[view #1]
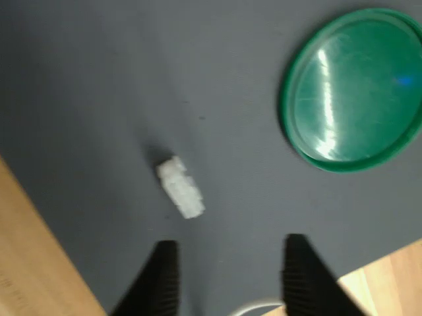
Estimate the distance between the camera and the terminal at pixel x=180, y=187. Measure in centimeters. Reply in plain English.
Along the camera's viewing axis, the terminal at pixel x=180, y=187 is 19.7 cm out.

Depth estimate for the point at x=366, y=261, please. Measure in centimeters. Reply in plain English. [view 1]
The estimated depth of the point at x=366, y=261 from the camera is 26.0 cm.

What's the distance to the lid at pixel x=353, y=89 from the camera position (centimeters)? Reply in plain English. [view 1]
From the look of it, the lid at pixel x=353, y=89 is 21.5 cm from the camera.

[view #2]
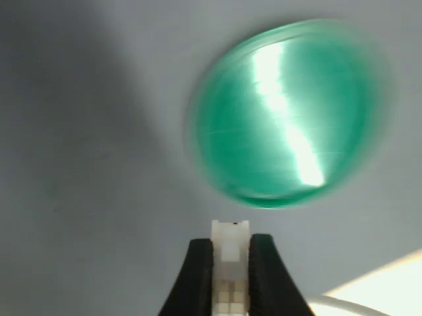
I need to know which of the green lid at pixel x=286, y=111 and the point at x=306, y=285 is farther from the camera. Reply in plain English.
Of the green lid at pixel x=286, y=111 and the point at x=306, y=285, the more remote from the camera is the point at x=306, y=285.

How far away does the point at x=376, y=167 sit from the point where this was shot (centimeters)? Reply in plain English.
Along the camera's viewing axis, the point at x=376, y=167 is 22.2 cm out.

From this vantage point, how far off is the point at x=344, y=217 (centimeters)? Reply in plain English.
The camera is separated from the point at x=344, y=217 by 23.1 cm.

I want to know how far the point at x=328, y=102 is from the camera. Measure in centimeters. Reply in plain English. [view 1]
Along the camera's viewing axis, the point at x=328, y=102 is 21.4 cm out.

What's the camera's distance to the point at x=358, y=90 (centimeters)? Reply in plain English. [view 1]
The point at x=358, y=90 has a depth from the camera of 21.6 cm.

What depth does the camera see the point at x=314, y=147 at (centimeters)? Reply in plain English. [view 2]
Seen from the camera, the point at x=314, y=147 lies at a depth of 21.1 cm.

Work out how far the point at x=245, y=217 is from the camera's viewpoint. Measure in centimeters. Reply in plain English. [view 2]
The depth of the point at x=245, y=217 is 22.3 cm.

